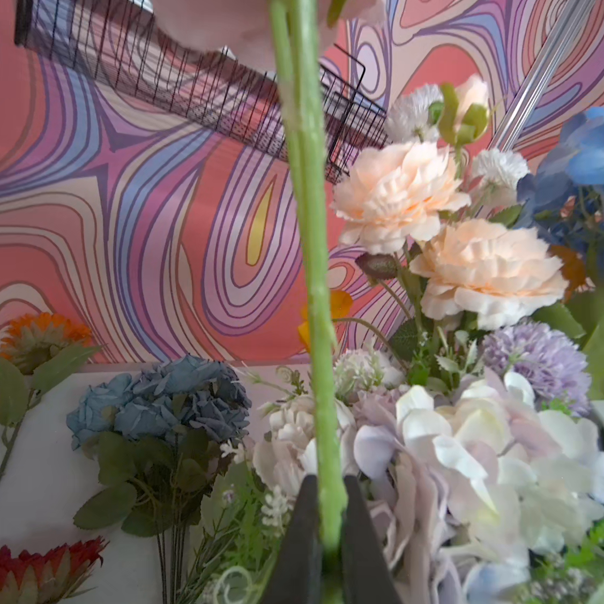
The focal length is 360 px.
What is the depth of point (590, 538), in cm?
14.0
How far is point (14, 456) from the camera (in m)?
0.382
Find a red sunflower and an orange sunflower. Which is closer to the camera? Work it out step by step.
Red sunflower: pixel (32, 573), depth ~ 26.4 cm
Orange sunflower: pixel (43, 335), depth ~ 46.0 cm
Compare the depths: 26.4 < 46.0
Closer to the camera: red sunflower
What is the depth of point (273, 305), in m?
0.694
